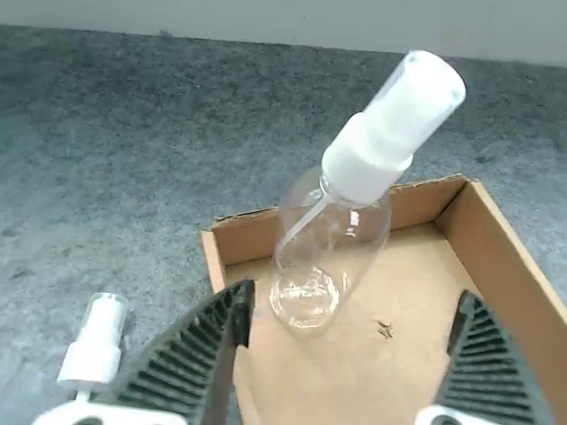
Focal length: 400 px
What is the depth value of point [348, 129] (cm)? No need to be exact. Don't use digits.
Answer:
Twelve centimetres
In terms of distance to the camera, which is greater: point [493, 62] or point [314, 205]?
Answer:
Point [493, 62]
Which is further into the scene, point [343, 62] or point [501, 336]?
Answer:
Point [343, 62]
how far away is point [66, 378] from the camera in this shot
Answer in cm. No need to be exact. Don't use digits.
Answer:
Seventeen centimetres
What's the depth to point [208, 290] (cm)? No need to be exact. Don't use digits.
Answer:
Twenty-two centimetres
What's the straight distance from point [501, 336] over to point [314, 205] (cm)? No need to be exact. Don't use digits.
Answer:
Seven centimetres
